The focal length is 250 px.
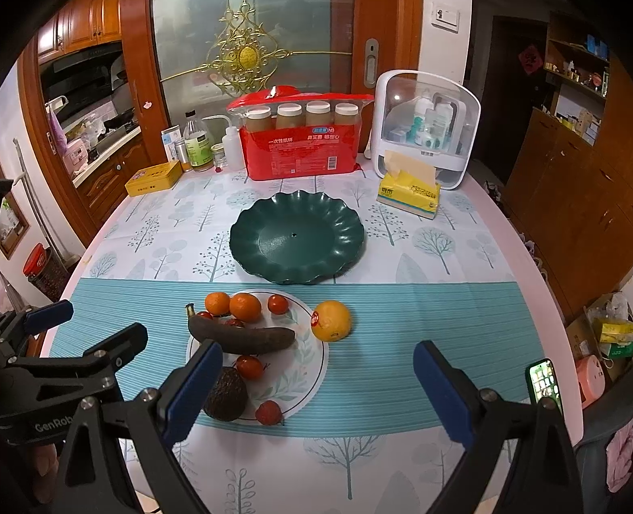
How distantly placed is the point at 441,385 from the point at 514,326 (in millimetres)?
388

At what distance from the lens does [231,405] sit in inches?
8.68

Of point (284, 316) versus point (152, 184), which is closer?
point (284, 316)

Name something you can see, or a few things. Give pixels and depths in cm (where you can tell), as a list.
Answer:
- red sticker [315,319]: 30.5 cm
- white floral plate [309,370]: 29.6 cm
- blackened banana [242,339]: 27.9 cm
- lit phone [544,379]
- tissue box [409,193]: 48.9 cm
- dark avocado [227,395]: 22.4 cm

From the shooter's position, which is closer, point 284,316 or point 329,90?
point 284,316

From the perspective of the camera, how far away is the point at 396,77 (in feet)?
1.43

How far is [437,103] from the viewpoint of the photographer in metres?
0.51

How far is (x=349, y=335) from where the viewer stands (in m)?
0.33

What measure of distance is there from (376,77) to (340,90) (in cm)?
12.1

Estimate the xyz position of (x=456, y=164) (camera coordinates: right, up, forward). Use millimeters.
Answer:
(350, 240, 520)

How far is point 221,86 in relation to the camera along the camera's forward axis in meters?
0.59

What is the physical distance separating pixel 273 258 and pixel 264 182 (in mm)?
278

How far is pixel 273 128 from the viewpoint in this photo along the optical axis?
0.51 m

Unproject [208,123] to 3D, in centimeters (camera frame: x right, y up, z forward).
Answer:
(-32.4, 40.7, 61.4)

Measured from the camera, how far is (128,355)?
0.10 metres

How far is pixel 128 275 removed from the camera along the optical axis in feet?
1.32

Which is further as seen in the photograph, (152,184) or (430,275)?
(152,184)

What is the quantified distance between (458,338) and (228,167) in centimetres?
72.6
